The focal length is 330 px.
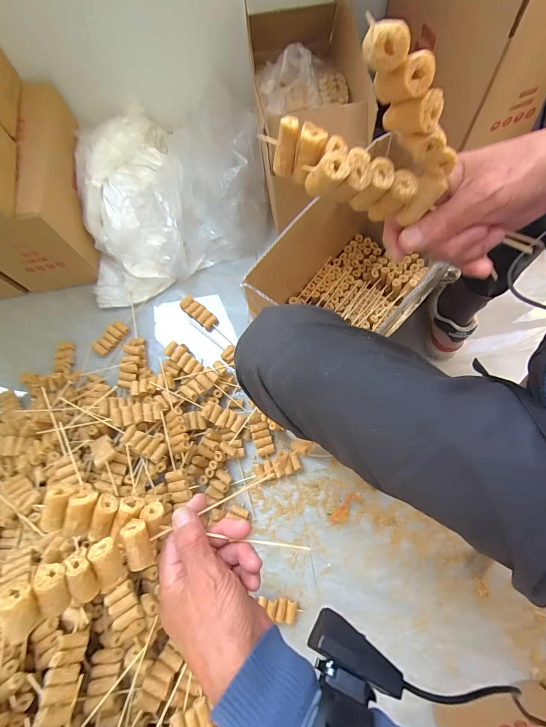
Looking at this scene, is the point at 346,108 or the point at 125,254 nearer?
the point at 346,108

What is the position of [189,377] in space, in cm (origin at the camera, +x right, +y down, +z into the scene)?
(-18.1, 3.1, 73.2)

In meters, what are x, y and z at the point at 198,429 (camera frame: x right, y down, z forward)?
(-0.157, 0.139, 0.710)

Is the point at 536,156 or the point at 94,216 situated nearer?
the point at 536,156

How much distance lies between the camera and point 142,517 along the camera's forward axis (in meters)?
0.276

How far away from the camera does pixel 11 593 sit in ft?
0.721

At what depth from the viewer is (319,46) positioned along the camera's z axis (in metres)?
0.792

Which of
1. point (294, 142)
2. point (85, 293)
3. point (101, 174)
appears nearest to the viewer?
point (294, 142)

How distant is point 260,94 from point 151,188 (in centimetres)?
30.6

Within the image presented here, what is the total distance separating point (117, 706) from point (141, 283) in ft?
2.554

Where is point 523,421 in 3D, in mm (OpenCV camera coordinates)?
(219, 50, 281)

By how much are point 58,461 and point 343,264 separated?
0.694 m

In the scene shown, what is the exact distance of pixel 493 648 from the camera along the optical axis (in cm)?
59.1

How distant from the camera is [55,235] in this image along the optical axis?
0.695 metres

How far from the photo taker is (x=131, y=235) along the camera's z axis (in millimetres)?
737

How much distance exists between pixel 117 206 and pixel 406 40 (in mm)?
744

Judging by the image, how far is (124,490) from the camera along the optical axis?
611mm

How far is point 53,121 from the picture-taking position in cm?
74.7

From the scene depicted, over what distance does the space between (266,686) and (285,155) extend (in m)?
0.373

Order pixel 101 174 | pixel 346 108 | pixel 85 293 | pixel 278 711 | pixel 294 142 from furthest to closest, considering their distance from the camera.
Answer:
1. pixel 85 293
2. pixel 101 174
3. pixel 346 108
4. pixel 294 142
5. pixel 278 711

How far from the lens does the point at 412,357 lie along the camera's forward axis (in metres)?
0.355

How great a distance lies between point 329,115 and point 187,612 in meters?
0.775

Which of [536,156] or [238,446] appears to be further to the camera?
[238,446]
